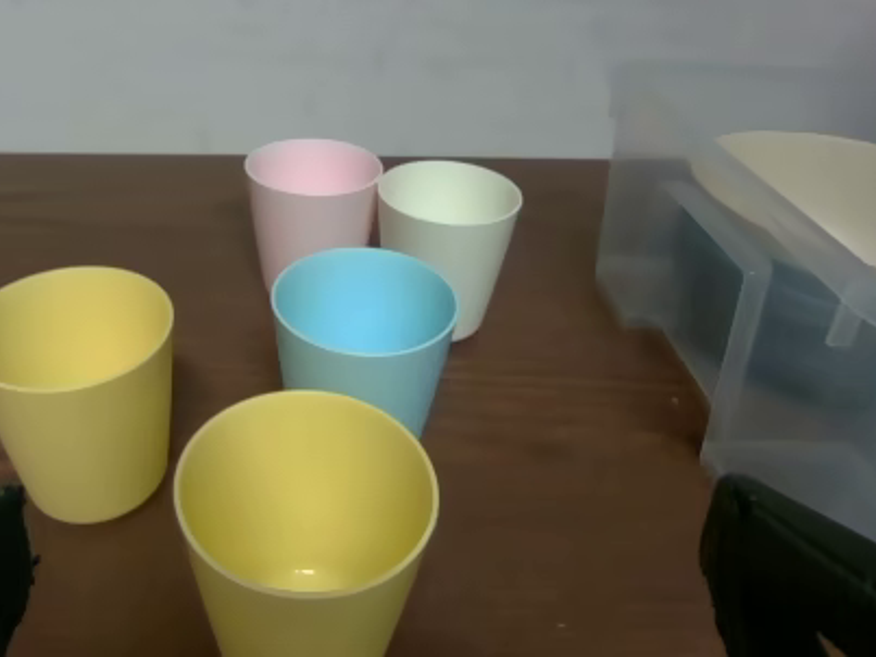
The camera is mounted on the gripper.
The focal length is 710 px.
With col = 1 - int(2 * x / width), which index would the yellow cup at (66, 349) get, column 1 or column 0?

column 1

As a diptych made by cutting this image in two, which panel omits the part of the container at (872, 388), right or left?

left

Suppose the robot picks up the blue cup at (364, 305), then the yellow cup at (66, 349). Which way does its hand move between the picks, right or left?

left

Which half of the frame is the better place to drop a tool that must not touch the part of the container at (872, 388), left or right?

left

